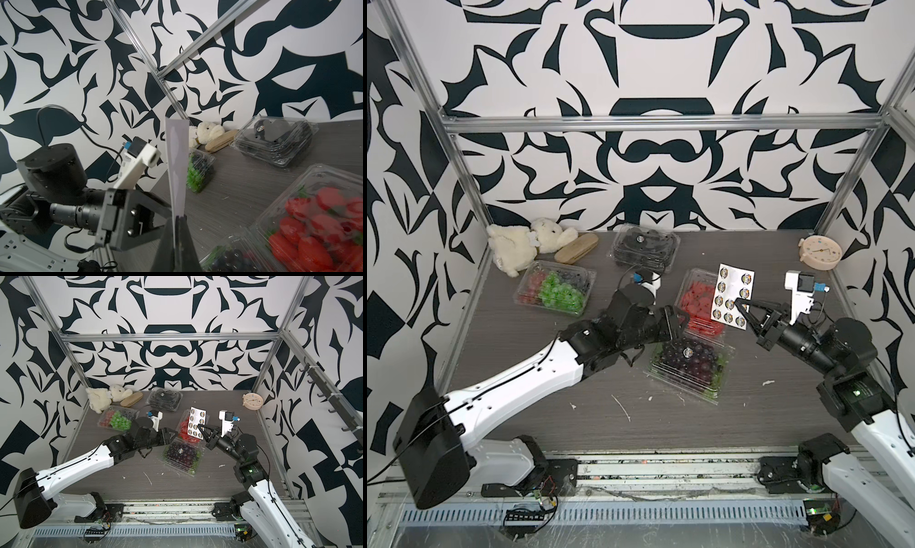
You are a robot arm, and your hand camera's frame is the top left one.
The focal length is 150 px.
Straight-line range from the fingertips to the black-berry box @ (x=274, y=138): 43 cm.
